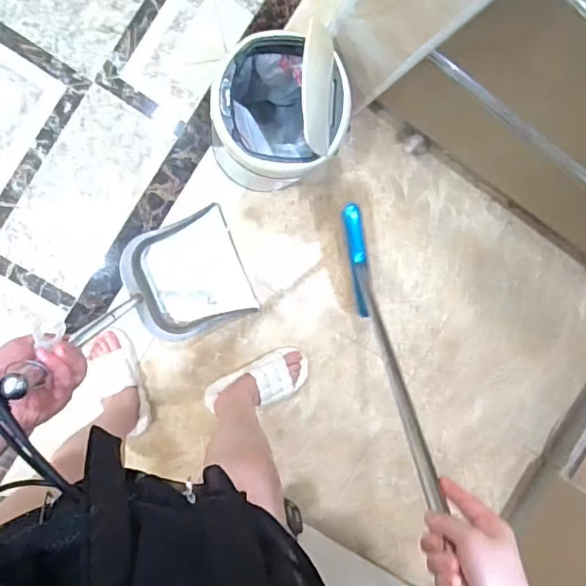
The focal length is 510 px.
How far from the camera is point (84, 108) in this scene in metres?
1.13

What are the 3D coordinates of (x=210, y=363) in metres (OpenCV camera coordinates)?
(-0.198, 0.169, 1.228)

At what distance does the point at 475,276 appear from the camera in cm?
131.3

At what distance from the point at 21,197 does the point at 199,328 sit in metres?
0.49

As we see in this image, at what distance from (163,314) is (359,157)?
0.59 metres

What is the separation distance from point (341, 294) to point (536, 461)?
72.5 centimetres

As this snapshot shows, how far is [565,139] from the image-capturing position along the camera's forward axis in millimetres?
1559

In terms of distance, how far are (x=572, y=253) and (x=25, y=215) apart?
1333 millimetres

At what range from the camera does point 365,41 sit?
0.83 meters

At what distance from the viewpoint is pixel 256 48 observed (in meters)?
0.88

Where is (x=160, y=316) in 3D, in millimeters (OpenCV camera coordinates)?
(-305, 55, 1183)

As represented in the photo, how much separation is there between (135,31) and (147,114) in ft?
0.60

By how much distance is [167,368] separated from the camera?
120.7 centimetres

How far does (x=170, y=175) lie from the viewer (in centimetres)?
117.7

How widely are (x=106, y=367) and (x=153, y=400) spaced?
5.47 inches

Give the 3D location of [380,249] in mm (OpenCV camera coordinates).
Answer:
(215, -106, 1256)

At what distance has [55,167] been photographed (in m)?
1.14

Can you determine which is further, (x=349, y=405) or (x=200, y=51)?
(x=349, y=405)

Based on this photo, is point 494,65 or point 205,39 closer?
point 205,39

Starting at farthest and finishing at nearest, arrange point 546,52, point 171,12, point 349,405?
point 546,52
point 349,405
point 171,12

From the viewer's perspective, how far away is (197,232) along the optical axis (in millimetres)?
1192

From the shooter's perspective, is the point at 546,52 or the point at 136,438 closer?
the point at 136,438

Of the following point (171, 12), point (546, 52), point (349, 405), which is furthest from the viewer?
point (546, 52)
